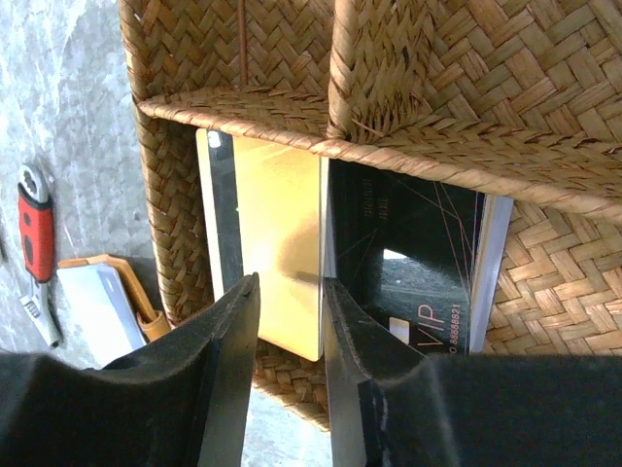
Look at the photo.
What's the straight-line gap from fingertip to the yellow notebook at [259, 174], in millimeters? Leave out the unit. 40
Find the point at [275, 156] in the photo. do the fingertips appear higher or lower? Lower.
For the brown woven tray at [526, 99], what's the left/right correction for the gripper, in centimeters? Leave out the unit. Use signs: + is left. -7
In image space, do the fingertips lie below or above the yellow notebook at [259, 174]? Below.
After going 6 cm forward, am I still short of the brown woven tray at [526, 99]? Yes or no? No.
